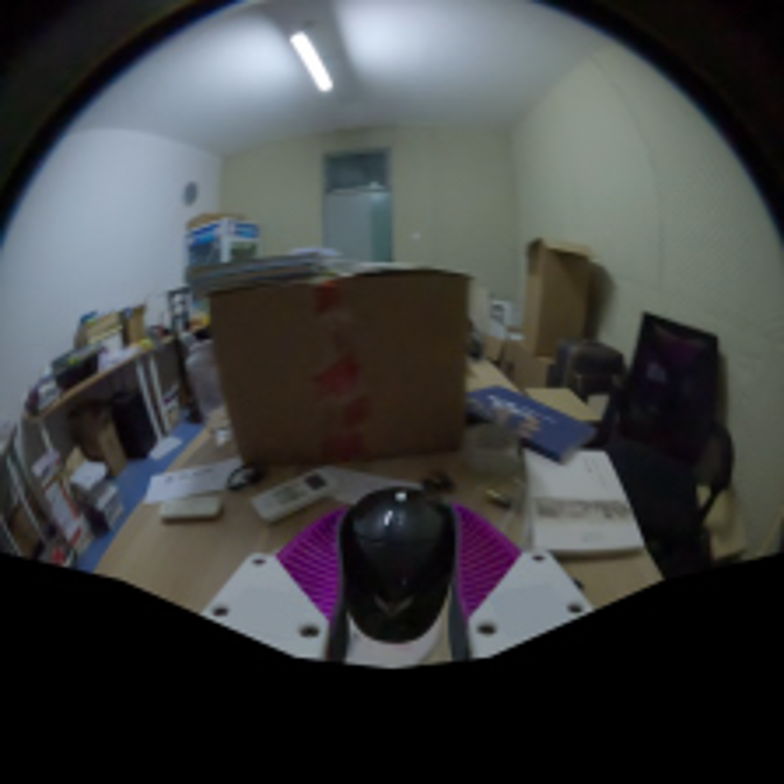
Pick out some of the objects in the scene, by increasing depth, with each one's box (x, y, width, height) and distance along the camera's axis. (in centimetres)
1. white book: [525, 452, 119, 104]; 36.4 cm
2. white remote control: [158, 497, 62, 25]; 37.6 cm
3. white remote control: [252, 469, 84, 53]; 45.2 cm
4. brown cardboard box: [210, 270, 259, 192]; 47.1 cm
5. white paper sheet: [322, 466, 98, 38]; 47.8 cm
6. white paper sheet: [144, 458, 98, 46]; 48.1 cm
7. clear plastic bottle: [186, 340, 38, 80]; 54.1 cm
8. blue book: [469, 385, 126, 77]; 54.9 cm
9. brown cardboard box: [522, 238, 70, 119]; 176.3 cm
10. white paper sheet: [147, 438, 35, 24]; 180.6 cm
11. brown cardboard box: [500, 340, 53, 48]; 232.1 cm
12. brown cardboard box: [483, 336, 21, 28]; 293.8 cm

